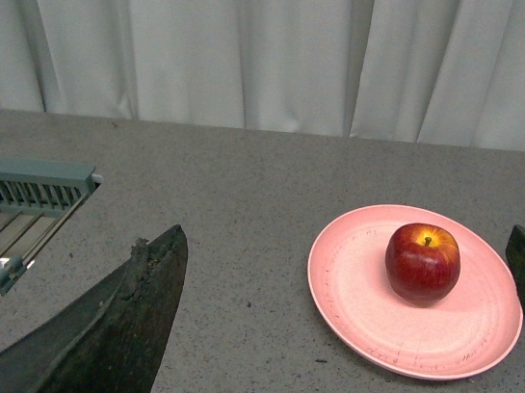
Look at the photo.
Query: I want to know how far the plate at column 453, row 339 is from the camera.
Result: It's about 38.4 centimeters away.
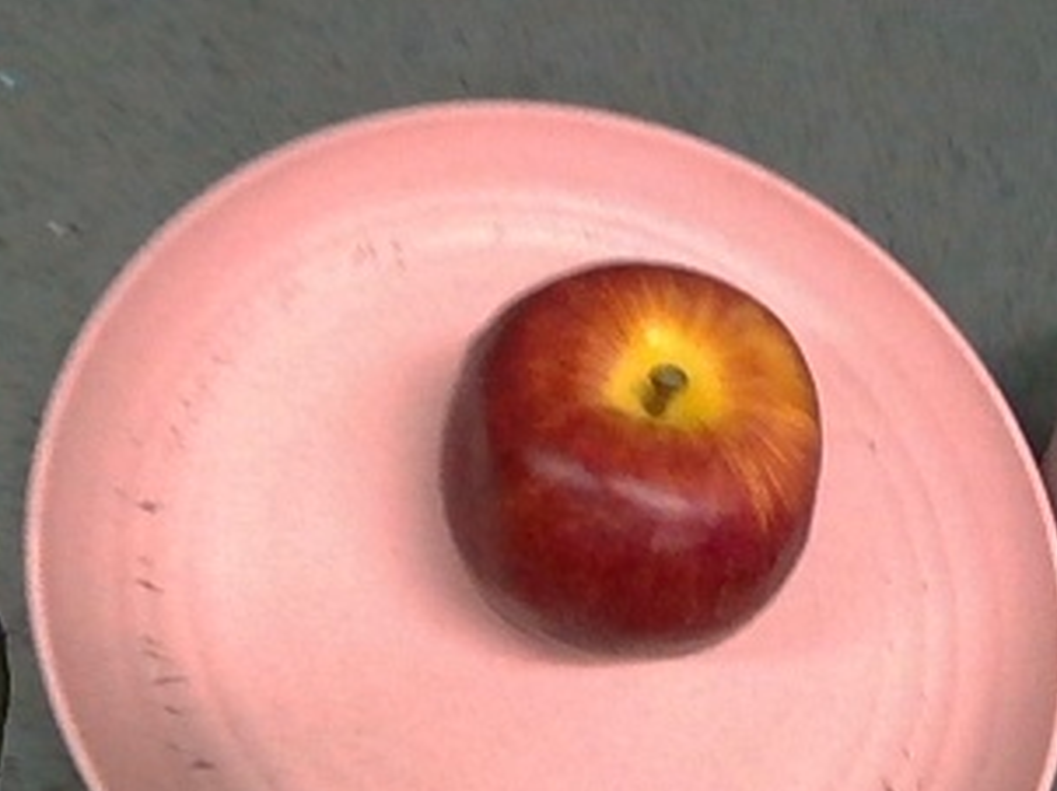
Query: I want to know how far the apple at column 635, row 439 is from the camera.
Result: It's about 25.9 centimeters away.
